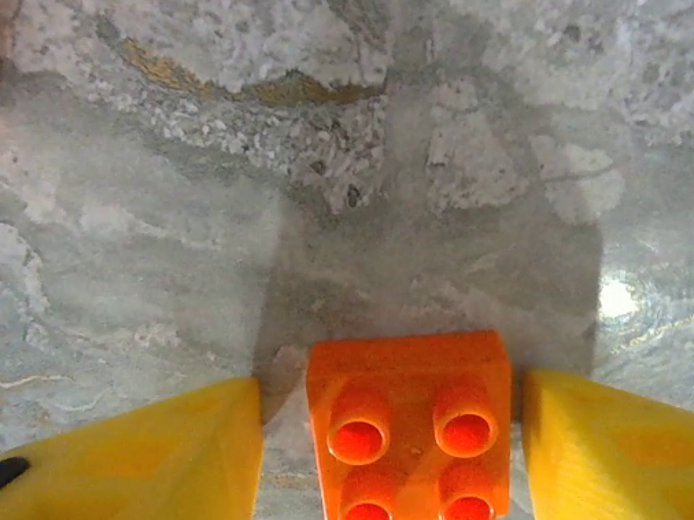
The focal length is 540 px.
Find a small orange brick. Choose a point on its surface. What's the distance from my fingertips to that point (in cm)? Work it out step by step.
Where the fingertips would meet: at (391, 401), depth ≈ 9.3 cm
Small orange brick: at (409, 410), depth ≈ 8.3 cm
Forward = object depth − fingertip depth = 8.3 − 9.3 = -1.0 cm
Right of the fingertips ≈ 0.3 cm
Down from the fingertips ≈ -0.2 cm
Total distance = √(forward² + right² + down²) = √((-1.0)² + 0.3² + (-0.2)²) = 1.1 cm
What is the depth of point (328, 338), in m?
0.090
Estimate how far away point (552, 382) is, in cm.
8.4
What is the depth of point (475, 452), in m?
0.079
